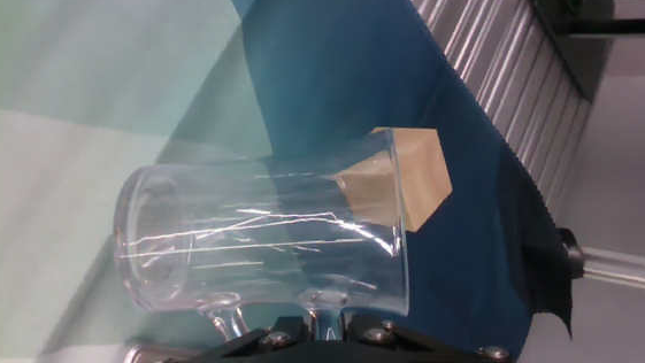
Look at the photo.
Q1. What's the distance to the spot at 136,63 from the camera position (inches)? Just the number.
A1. 11.6

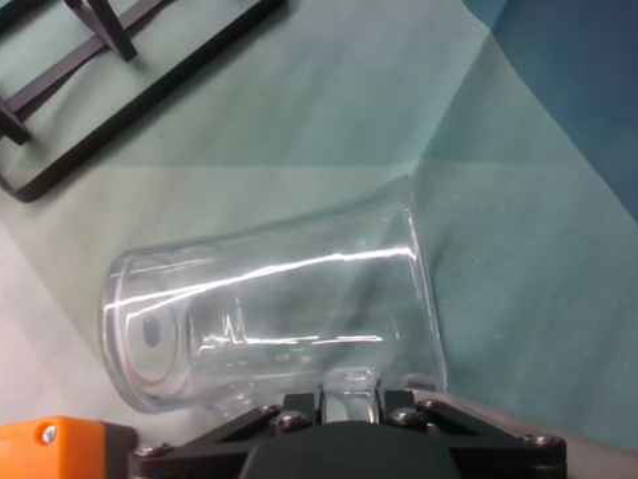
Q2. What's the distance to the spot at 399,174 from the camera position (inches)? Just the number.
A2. 12.5

